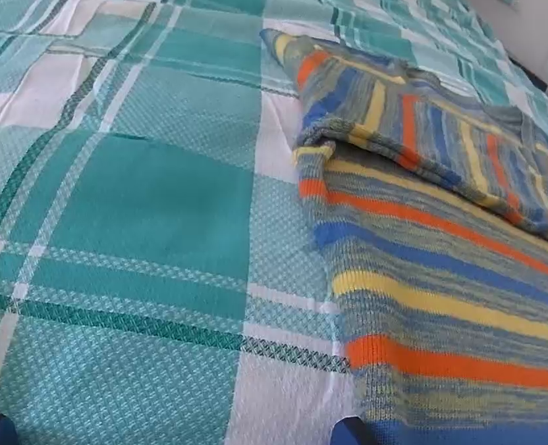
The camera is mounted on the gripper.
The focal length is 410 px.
<question>Point <33, 233> closer than point <344, 205>? Answer yes or no.</question>
<answer>Yes</answer>
<question>Check whether the distance from the camera to the striped sweater at <506, 359> exceeds 6 cm. Answer yes or no.</question>
<answer>Yes</answer>
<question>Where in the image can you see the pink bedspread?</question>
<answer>Not in the image</answer>
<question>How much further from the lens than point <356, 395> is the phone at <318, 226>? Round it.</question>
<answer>No phone in this image</answer>
